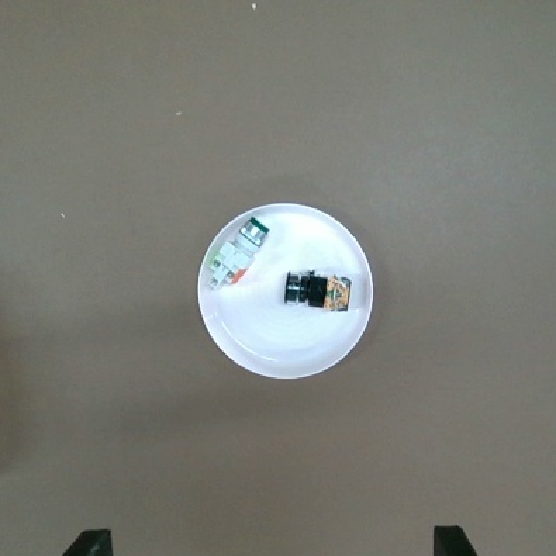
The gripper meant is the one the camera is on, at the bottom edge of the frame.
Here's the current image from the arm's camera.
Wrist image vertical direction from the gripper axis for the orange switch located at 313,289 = up
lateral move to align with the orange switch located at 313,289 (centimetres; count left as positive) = -1.9
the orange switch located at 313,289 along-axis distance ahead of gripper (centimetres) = 40.7
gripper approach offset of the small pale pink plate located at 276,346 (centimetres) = 43.8
